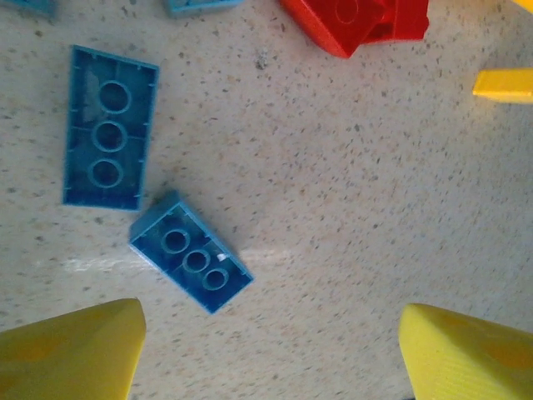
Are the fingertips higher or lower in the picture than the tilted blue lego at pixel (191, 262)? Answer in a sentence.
In the picture, the fingertips appear lower than the tilted blue lego at pixel (191, 262).
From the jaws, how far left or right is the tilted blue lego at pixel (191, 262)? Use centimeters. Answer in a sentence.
With respect to the gripper tips, the lateral displacement of the tilted blue lego at pixel (191, 262) is 4.2 centimeters left.
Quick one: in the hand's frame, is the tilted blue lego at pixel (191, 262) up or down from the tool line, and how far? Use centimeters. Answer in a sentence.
The up/down offset of the tilted blue lego at pixel (191, 262) from the tool axis, in the gripper's own frame, is 3.4 centimeters down.
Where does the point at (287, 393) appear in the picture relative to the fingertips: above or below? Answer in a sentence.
The point at (287, 393) appears below the fingertips in the picture.
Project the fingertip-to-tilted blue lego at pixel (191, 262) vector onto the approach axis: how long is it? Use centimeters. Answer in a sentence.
The tilted blue lego at pixel (191, 262) lies ahead of the gripper tips, along the gripper axis, by 6.9 centimeters.
